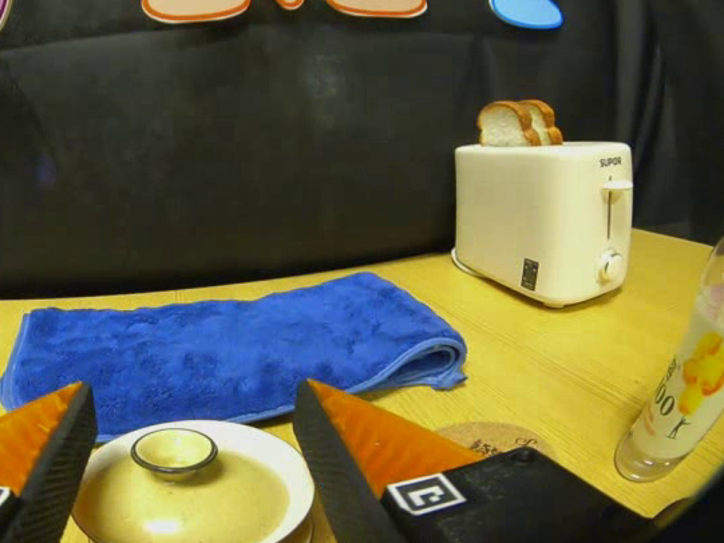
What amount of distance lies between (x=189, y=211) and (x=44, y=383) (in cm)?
27.6

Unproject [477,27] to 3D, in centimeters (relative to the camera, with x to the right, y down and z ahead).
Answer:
(18.7, -34.0, 47.5)

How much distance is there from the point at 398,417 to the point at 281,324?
0.640 ft

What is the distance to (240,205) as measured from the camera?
1.476 feet

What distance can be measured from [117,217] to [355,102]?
30.6 cm

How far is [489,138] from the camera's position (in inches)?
17.57

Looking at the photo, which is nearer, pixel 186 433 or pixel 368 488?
pixel 368 488

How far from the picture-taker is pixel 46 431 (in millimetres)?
92

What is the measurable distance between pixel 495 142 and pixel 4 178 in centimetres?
54.6

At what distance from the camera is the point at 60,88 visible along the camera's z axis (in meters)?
0.32

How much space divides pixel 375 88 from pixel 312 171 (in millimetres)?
132

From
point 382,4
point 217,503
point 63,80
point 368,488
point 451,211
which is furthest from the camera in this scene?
point 451,211

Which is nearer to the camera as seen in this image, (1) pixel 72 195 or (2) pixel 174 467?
(2) pixel 174 467

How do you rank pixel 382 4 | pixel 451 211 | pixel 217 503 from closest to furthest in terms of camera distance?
pixel 217 503, pixel 382 4, pixel 451 211

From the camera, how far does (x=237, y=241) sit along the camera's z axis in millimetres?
470

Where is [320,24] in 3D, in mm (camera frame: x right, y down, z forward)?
(-23, -298, 395)

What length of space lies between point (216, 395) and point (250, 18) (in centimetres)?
40.3

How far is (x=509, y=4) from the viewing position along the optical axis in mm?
482

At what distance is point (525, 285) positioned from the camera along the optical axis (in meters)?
0.40

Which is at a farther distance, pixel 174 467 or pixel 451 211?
pixel 451 211

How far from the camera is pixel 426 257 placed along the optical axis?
0.58m

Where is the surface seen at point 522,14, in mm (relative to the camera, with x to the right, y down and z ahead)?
(280, -385, 495)

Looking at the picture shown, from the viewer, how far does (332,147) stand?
18.09 inches
